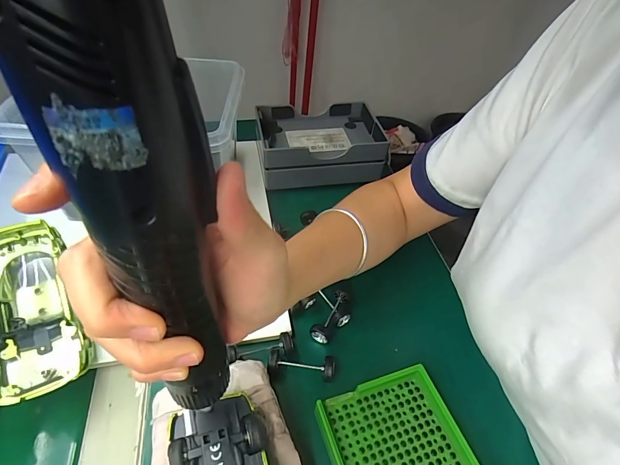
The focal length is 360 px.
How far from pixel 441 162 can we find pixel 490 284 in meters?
0.10

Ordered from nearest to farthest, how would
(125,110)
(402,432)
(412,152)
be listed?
(125,110), (402,432), (412,152)

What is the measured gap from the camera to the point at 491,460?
27.4 centimetres

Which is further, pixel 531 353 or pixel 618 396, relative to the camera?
pixel 531 353

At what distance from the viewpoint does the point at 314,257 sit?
0.24 m

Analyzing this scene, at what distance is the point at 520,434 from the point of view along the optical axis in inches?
11.26

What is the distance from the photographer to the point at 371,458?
249 mm

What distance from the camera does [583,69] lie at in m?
0.19

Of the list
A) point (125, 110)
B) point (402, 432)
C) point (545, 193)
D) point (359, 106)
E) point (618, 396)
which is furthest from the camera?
point (359, 106)

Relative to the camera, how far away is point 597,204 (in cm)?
18.5

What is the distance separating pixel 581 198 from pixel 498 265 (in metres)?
0.06

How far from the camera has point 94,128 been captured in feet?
0.27

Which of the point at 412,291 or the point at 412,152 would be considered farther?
the point at 412,152

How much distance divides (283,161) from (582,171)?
0.29 metres

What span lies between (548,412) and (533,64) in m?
0.21

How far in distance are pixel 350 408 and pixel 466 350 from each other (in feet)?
0.42

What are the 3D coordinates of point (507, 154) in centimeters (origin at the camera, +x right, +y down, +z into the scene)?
(13.3, -5.2, 24.2)

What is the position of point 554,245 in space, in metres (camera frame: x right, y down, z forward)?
(0.136, 0.007, 0.200)

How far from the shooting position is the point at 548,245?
20.2cm

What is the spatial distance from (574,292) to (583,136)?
84 millimetres

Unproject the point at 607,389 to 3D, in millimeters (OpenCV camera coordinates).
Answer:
(146, 77, 177)

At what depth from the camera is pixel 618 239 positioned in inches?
6.81

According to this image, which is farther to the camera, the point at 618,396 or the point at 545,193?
the point at 545,193
